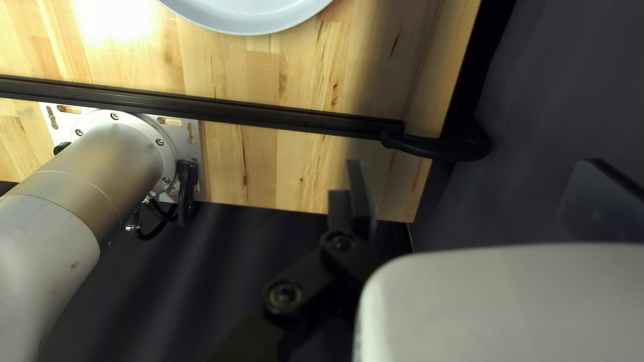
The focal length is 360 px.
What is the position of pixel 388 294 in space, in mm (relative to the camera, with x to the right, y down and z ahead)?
(14, 23, 71)

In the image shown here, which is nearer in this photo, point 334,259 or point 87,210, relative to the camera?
point 334,259

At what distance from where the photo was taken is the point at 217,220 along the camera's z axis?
677mm

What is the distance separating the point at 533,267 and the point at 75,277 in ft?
1.11

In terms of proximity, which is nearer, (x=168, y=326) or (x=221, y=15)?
(x=221, y=15)

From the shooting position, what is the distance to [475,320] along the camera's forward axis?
0.209ft

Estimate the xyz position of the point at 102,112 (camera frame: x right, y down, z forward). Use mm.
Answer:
(-253, -78, 415)

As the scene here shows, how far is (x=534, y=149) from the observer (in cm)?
38.4

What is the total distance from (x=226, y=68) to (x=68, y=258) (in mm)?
233

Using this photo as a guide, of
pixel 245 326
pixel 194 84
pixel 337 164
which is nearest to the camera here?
pixel 245 326

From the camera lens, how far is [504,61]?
450mm

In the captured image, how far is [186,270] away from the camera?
602mm

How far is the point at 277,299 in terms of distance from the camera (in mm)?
91

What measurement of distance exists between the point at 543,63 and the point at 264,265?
488 mm

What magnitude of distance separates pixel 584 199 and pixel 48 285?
0.34 metres

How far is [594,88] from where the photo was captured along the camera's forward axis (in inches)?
12.43

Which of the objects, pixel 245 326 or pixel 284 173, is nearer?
pixel 245 326

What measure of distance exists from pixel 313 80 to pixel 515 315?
35.2 cm

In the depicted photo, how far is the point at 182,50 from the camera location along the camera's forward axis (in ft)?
1.24

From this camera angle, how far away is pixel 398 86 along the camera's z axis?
1.270 ft

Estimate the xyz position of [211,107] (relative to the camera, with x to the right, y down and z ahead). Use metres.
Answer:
(-0.120, -0.080, 0.397)

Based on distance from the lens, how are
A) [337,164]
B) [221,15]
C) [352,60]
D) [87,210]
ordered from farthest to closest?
1. [337,164]
2. [352,60]
3. [221,15]
4. [87,210]

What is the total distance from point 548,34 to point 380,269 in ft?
1.36
